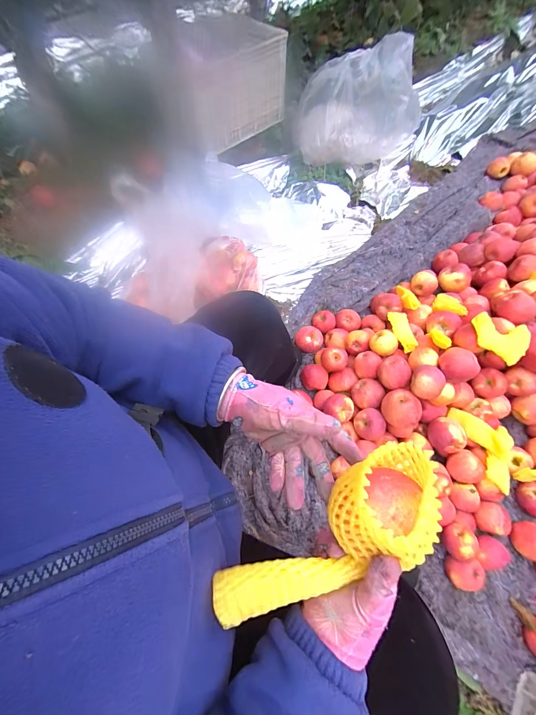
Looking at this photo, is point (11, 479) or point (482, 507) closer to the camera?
point (11, 479)

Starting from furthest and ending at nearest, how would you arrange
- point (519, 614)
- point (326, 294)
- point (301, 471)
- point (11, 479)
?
point (326, 294)
point (519, 614)
point (301, 471)
point (11, 479)

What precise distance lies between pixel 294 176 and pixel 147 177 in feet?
2.146

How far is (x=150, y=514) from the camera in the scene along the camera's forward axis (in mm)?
190

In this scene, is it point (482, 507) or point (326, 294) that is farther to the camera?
point (326, 294)

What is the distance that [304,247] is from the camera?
1127 millimetres

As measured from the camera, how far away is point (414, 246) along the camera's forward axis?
3.727 ft

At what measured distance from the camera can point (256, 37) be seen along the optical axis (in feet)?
4.230

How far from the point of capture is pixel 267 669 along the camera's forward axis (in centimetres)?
24.8

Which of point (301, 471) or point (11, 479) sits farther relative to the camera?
point (301, 471)

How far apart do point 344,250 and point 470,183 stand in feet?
2.334

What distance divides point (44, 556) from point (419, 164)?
1745 mm

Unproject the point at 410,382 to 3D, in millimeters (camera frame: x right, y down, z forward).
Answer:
(347, 61, 721)

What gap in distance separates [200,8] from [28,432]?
2782 millimetres

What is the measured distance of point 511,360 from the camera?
698mm

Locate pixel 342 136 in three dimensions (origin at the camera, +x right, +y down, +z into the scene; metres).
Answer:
(0.303, -0.902, 1.211)

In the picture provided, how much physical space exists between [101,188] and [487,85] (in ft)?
6.847

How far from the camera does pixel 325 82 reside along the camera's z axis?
119.8cm

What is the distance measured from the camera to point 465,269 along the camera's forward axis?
3.148ft

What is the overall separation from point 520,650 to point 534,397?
22.77 inches

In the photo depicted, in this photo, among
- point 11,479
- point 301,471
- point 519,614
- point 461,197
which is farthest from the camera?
point 461,197

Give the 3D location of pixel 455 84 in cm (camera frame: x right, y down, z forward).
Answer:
(114.7, -167.0, 181.7)

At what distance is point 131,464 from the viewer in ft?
0.658
